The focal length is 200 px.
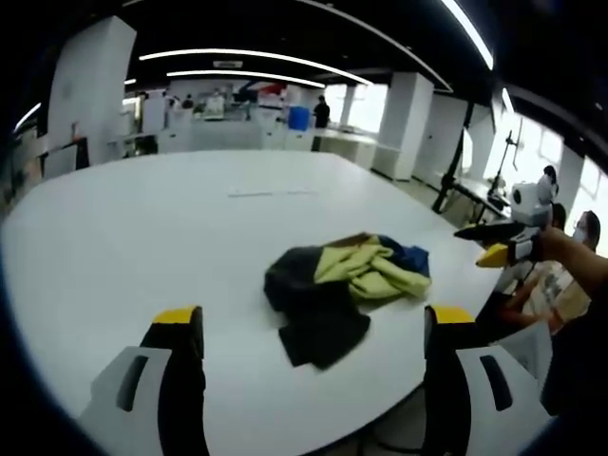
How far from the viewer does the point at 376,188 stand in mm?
824

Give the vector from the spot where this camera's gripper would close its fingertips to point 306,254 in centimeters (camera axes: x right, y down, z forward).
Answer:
(-0.7, -0.2, 18.9)

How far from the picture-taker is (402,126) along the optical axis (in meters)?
3.71

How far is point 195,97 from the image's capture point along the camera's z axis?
4571 mm

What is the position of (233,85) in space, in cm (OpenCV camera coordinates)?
(-248.9, -432.1, 492.1)

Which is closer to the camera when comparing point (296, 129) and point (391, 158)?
point (296, 129)

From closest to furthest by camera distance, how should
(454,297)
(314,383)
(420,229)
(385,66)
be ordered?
1. (314,383)
2. (454,297)
3. (420,229)
4. (385,66)

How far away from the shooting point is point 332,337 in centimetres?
22.7

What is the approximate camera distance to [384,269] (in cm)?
32.4

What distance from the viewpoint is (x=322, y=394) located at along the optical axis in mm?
163

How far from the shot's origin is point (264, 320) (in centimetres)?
24.0

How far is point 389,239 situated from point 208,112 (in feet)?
19.56

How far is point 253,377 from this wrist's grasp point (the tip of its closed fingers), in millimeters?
143

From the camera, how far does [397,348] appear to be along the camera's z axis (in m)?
0.22

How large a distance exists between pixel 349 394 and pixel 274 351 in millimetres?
104

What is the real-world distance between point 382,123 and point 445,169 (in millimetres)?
1870

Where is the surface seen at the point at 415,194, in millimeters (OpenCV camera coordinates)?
(2038, -574, 3594)

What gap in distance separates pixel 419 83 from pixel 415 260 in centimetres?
471.4

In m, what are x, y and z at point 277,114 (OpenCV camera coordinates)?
(-0.420, -1.328, 2.188)

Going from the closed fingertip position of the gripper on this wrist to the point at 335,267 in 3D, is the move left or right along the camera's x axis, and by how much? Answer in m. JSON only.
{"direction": "right", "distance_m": 0.037}

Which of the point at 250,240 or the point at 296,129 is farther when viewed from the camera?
the point at 296,129

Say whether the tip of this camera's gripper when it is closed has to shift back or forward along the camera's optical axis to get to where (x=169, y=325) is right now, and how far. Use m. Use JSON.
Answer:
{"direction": "back", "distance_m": 0.056}

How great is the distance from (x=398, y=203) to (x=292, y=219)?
0.45 m

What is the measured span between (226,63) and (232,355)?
693.3 centimetres

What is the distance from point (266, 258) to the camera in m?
0.34

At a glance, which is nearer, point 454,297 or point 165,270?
point 165,270

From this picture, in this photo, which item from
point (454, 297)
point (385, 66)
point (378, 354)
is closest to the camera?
point (378, 354)
